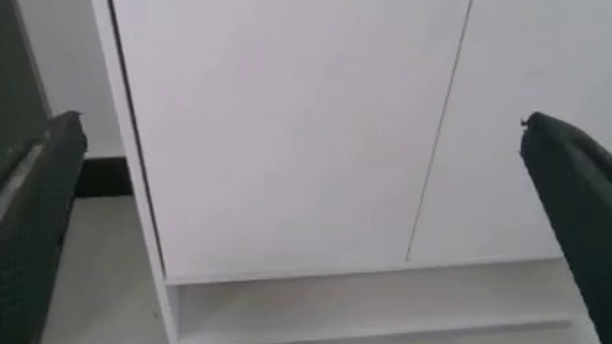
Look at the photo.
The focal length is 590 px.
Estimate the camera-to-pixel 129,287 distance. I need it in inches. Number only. 26.1
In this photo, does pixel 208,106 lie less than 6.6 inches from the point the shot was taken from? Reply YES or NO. NO
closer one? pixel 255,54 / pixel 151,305 pixel 255,54
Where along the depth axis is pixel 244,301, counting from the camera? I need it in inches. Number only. 25.0
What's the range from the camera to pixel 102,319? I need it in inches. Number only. 24.9
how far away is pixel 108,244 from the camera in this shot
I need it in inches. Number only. 27.8
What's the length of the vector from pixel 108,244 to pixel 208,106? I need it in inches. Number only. 15.2
